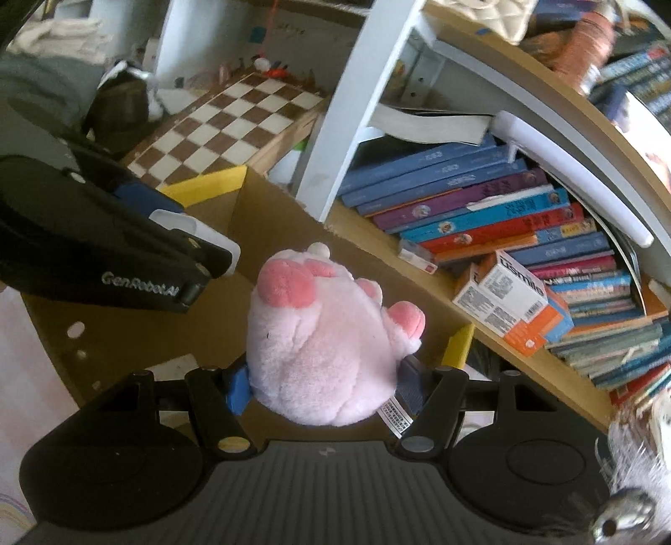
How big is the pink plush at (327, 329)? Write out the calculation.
Real size ≈ 6.5 cm
Endpoints: (273, 411), (362, 278)
Size in pixels = √((362 − 273)² + (411 − 278)²) = 160 px
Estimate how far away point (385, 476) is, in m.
0.046
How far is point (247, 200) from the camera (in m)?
0.276
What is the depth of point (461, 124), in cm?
27.6
